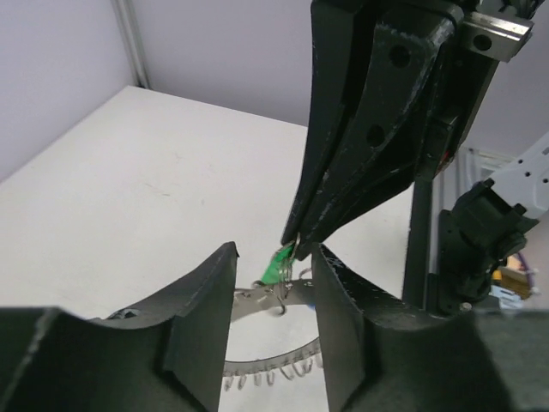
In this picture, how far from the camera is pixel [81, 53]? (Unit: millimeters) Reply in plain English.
693 mm, roughly.
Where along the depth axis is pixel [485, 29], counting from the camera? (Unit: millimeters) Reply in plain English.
Depth: 110 mm.
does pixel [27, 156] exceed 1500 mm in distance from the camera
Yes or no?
No.
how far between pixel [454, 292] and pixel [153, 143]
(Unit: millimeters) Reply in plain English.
Approximately 602 mm.
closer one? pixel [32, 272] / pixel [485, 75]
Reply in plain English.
Looks like pixel [485, 75].
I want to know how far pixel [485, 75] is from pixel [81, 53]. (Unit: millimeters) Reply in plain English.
Somewhere around 792 mm.
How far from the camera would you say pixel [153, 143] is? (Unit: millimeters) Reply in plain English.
Approximately 684 mm.
